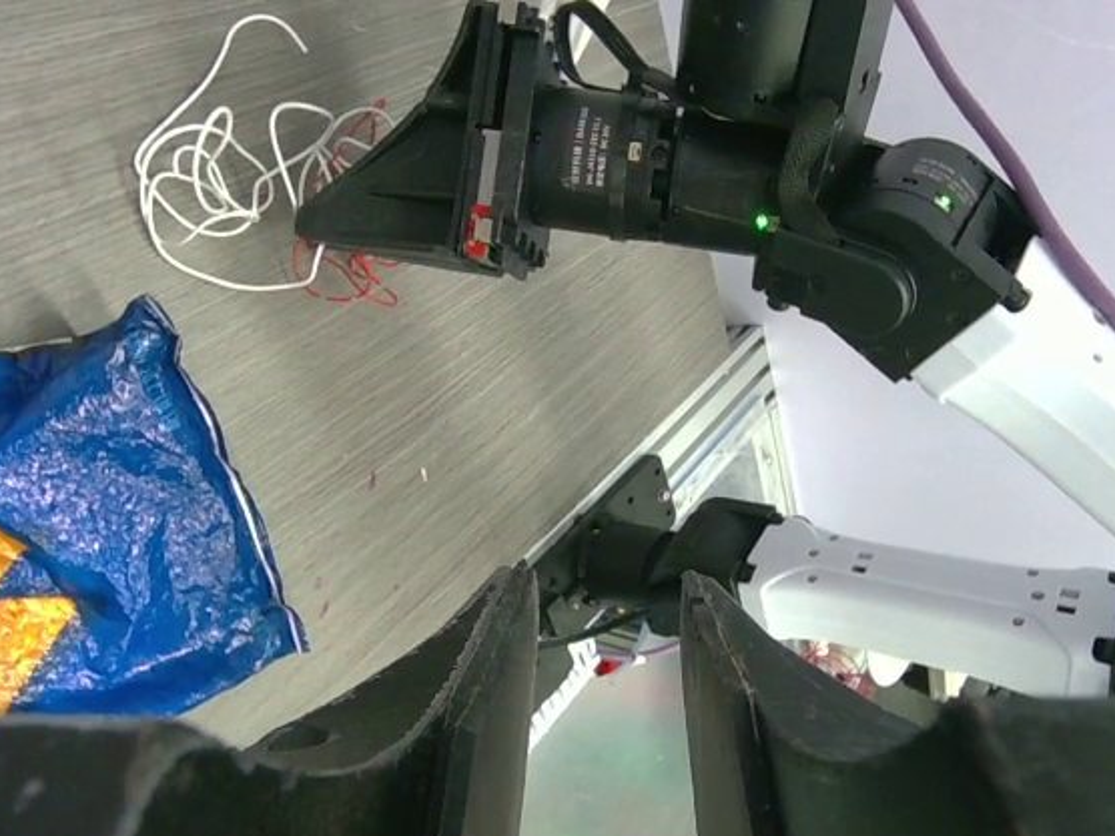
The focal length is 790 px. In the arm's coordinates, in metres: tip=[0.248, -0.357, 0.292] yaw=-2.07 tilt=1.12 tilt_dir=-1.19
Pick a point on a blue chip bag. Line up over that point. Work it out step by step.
Blue chip bag: pixel (129, 576)
Spot straight below the gripper: (97, 492)
Error right in the image ≈ 0.012 m
Error up in the image ≈ -0.035 m
Image right, in the arm's axes = (cos(yaw), sin(yaw)) = (cos(-2.07), sin(-2.07)) = (-0.479, -0.878)
Image up, in the arm's axes = (-sin(yaw), cos(yaw)) = (0.878, -0.479)
Move = error right × image right + error up × image up = 0.012 × (-0.479, -0.878) + (-0.035) × (0.878, -0.479) = (-0.036, 0.006) m
Goal = tip + move = (0.248, -0.357) + (-0.036, 0.006) = (0.212, -0.351) m
Distance to move = √((-0.036)² + 0.006²) = 0.036 m
Already lined up (within 0.02 m)? 0.036 ≥ 0.02, so no
